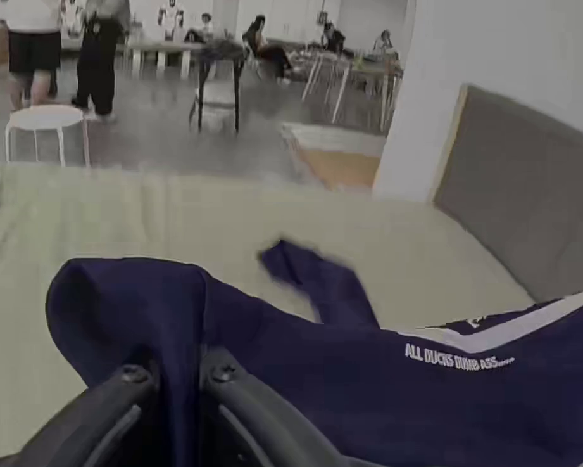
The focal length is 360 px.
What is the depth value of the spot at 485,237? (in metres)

Around 0.918 meters.

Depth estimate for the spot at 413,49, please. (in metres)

Depth: 1.324 meters.

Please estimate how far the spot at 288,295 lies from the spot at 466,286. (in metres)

0.416 meters or so.

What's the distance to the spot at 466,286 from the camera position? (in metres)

0.735 meters or so.

